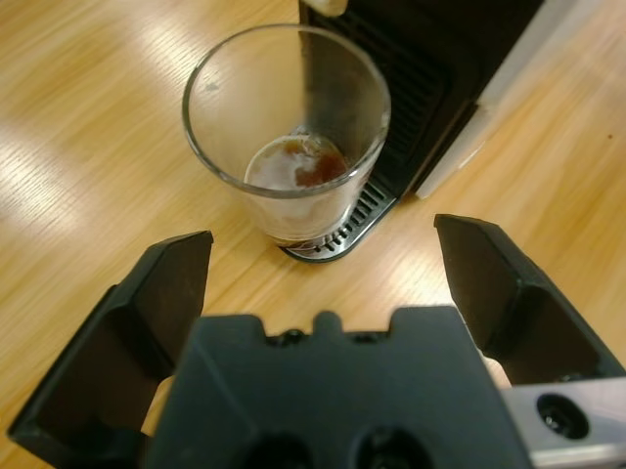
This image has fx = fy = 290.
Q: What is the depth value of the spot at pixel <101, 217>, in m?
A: 0.200 m
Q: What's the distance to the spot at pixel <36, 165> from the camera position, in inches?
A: 8.2 in
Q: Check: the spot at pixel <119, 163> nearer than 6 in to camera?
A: No
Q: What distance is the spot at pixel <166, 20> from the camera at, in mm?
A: 247 mm
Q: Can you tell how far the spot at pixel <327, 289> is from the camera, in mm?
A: 193 mm
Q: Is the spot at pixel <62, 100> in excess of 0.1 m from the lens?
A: Yes
